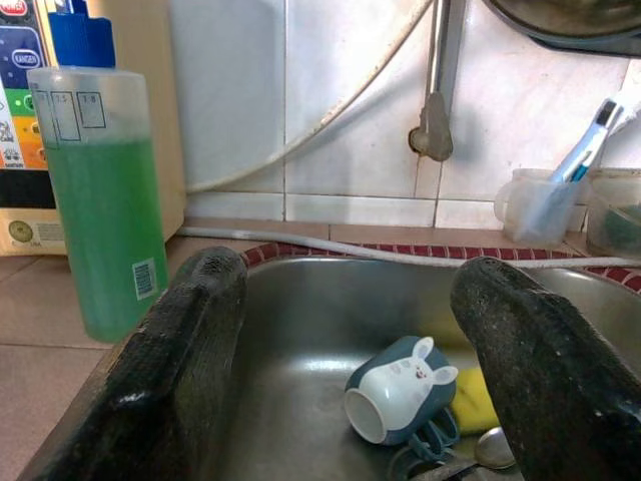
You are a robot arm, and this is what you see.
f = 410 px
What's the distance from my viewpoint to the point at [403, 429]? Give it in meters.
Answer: approx. 0.362 meters
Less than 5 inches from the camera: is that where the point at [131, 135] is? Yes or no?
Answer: no
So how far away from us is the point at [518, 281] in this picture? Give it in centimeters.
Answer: approx. 8.3 centimeters
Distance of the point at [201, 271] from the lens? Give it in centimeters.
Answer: approx. 8.4 centimeters
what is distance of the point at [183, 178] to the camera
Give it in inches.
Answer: approx. 17.8 inches
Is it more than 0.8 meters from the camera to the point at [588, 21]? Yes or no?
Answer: no
